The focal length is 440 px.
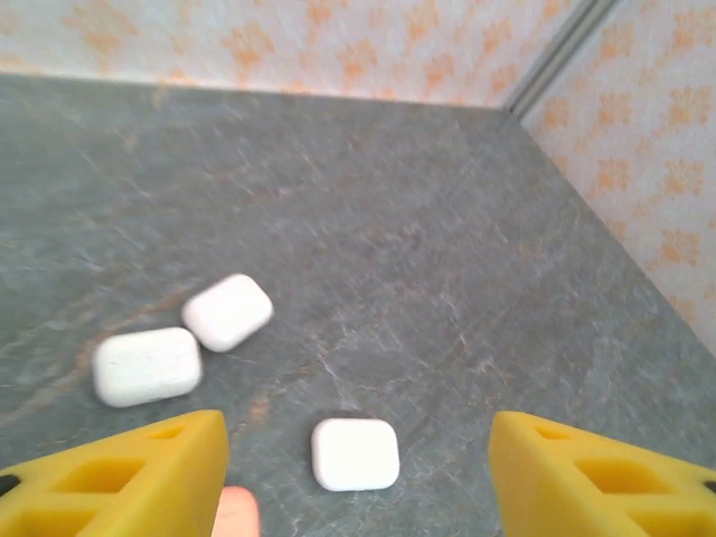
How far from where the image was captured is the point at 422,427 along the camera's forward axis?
333mm

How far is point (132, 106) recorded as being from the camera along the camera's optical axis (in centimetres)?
41.0

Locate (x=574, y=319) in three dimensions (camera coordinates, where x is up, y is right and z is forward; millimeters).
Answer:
(-55, 243, 479)

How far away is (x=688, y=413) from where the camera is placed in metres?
0.46

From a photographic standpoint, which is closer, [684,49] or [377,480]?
[377,480]

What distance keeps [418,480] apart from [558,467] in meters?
0.27

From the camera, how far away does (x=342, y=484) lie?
0.896 feet

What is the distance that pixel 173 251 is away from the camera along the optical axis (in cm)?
33.9

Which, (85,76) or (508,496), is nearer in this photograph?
(508,496)

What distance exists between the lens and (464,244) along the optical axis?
48.1 cm

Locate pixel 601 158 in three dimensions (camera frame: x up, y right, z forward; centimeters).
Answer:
(17.2, 38.4, 67.4)

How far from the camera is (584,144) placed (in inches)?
27.27

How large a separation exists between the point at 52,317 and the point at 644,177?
724 mm

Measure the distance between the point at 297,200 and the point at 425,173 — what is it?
18.4 cm

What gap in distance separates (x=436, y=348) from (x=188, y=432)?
0.32 meters

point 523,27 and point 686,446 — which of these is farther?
point 523,27

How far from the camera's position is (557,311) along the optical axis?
1.560 feet
